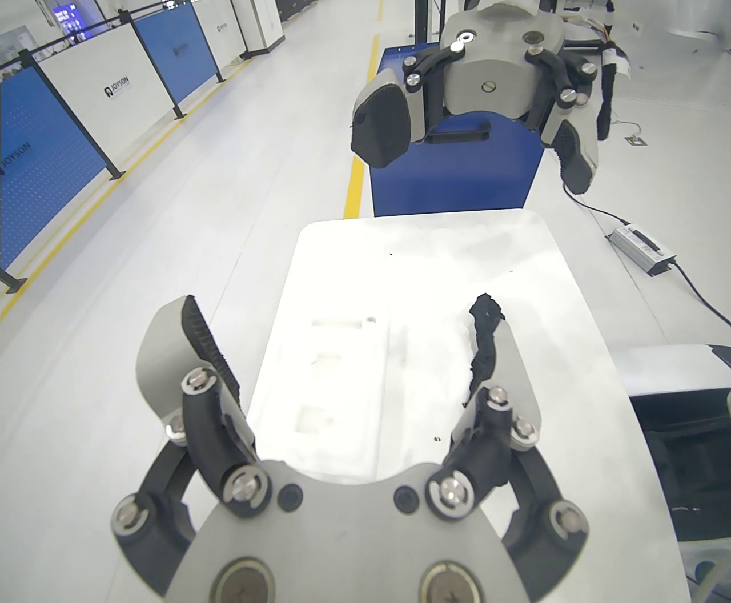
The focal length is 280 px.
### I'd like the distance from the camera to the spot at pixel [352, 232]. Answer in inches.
around 27.5 in

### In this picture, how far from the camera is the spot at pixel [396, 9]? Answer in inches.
around 185.3 in

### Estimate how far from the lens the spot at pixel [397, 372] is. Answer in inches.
around 18.4 in

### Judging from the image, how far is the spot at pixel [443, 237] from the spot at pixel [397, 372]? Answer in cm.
around 35.5 cm

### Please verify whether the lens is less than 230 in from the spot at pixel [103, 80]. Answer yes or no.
yes

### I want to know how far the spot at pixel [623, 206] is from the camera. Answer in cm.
around 143.5 cm

